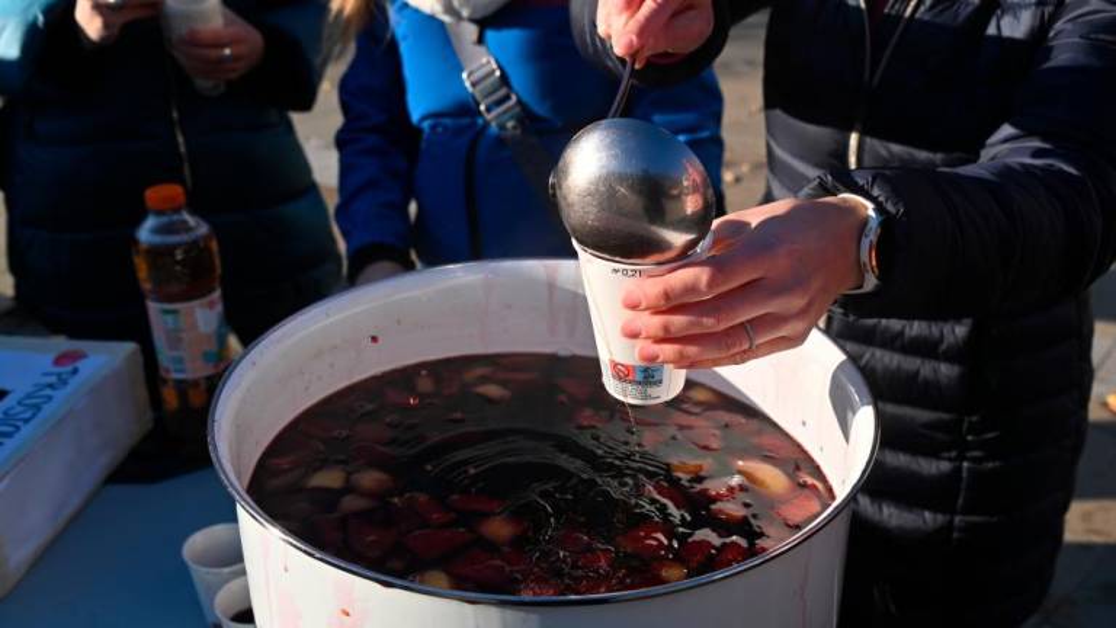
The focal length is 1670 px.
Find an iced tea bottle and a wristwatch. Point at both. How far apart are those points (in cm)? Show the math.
Iced tea bottle: at (182, 311), depth ~ 156.9 cm
Wristwatch: at (868, 246), depth ~ 114.7 cm
Offset across the image ~ 56.6 cm
Depth offset = 156.9 - 114.7 = 42.2 cm
Distance = sqrt(offset across the image**2 + depth offset**2) = sqrt(56.6**2 + 42.2**2) = 70.6 cm
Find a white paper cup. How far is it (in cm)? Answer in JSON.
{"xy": [611, 337], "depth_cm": 112.7}
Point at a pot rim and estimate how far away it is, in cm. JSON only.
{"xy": [470, 595], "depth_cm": 96.5}
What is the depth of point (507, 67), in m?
1.70
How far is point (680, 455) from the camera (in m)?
1.30
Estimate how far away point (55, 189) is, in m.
2.00
